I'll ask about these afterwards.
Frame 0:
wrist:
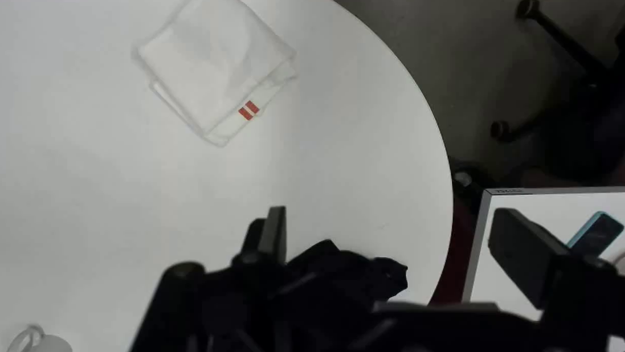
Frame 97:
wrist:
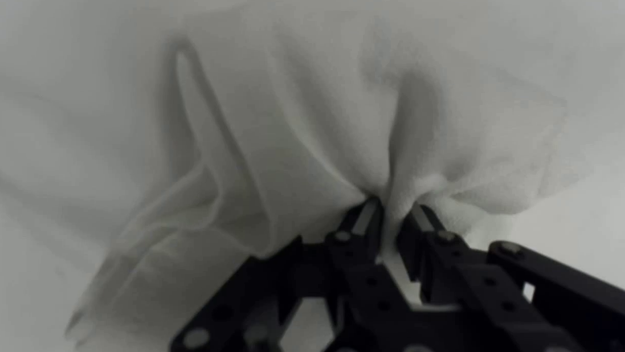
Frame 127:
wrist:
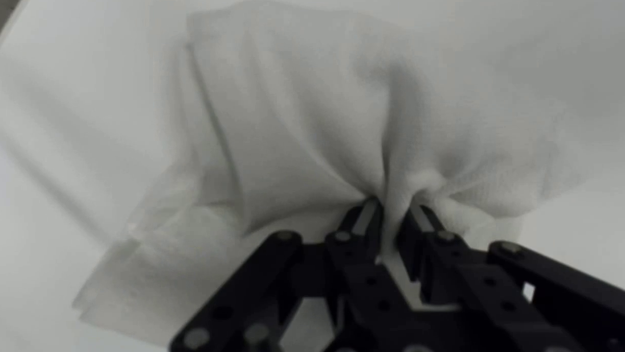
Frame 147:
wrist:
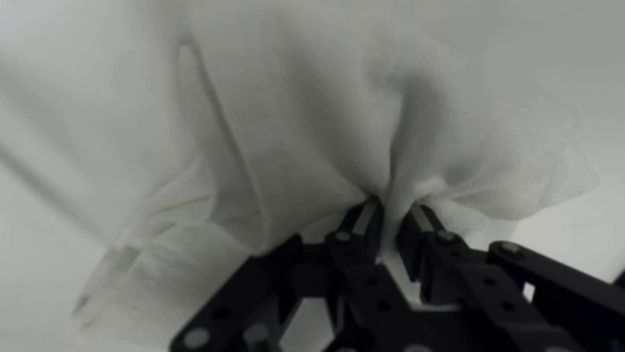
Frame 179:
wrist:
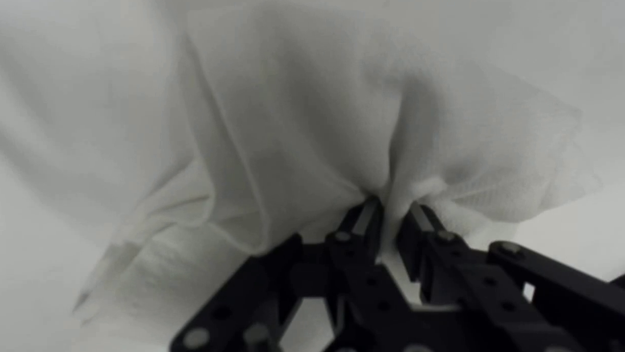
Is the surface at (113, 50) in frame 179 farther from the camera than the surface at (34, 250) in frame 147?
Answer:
nope
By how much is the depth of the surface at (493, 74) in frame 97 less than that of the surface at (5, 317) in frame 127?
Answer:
34 mm
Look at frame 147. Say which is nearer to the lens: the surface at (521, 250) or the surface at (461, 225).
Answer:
the surface at (521, 250)
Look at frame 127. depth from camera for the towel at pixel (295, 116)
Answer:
144 mm
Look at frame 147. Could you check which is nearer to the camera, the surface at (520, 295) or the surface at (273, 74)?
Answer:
the surface at (520, 295)
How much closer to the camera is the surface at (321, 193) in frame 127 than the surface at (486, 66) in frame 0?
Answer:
1225 mm
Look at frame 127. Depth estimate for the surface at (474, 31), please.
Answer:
147 mm
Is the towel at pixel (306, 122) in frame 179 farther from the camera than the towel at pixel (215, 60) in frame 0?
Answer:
nope
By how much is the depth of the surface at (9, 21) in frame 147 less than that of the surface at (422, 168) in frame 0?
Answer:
498 mm
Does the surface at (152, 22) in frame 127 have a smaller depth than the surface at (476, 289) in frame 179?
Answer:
nope
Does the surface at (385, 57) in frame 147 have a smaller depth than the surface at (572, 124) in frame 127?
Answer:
yep
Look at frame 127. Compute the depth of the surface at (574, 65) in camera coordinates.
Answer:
153 mm
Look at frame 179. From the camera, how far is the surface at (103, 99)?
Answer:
138 mm
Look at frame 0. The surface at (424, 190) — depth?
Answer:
637 mm
